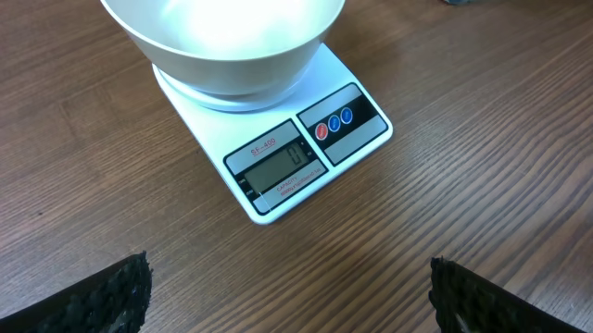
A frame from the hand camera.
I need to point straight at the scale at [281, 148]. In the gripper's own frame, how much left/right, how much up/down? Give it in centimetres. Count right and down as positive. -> (-1.3, 2.2)
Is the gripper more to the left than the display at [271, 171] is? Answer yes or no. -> no
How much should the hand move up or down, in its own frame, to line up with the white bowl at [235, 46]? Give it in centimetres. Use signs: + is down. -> -5.2
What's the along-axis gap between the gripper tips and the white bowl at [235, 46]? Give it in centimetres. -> 20.6
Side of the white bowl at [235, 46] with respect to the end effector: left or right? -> left
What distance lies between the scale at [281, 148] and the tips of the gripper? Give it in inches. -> 6.3
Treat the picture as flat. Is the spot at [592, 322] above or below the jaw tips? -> below
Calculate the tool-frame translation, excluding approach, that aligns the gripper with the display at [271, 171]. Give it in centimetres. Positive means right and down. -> (-2.1, 3.6)
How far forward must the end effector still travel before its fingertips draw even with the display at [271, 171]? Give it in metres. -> 0.143
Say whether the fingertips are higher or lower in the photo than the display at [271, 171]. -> lower
